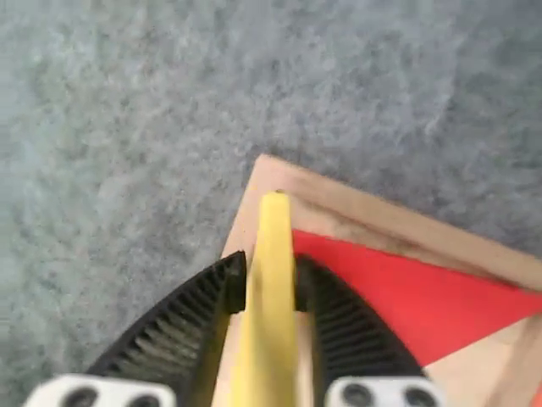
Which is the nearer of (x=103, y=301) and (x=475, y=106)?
(x=475, y=106)

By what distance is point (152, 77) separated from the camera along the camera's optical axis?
6.03 inches

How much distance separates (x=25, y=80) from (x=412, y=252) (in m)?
0.171

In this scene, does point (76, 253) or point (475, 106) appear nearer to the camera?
point (475, 106)

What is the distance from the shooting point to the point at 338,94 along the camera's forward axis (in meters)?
0.141

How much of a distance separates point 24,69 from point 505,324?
0.210 meters

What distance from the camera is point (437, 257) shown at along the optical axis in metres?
0.135

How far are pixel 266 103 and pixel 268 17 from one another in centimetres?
3.1

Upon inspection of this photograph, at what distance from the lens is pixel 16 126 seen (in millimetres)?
167

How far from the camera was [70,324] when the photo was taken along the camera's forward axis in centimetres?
17.1

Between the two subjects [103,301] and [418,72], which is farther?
[103,301]

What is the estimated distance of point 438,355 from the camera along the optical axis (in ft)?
0.449

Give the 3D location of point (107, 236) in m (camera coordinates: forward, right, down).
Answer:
(0.163, -0.067, 0.016)

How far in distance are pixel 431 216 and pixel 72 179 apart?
5.71 inches

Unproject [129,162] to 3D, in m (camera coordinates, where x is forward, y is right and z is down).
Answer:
(0.159, -0.057, -0.015)

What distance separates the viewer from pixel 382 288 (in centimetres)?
13.8

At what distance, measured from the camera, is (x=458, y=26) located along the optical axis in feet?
0.432

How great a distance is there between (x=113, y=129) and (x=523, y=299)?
0.536ft

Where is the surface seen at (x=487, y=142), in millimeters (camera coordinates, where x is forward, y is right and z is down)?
(134, 77, -19)

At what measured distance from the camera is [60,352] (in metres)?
0.173

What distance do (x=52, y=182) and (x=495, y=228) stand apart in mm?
176
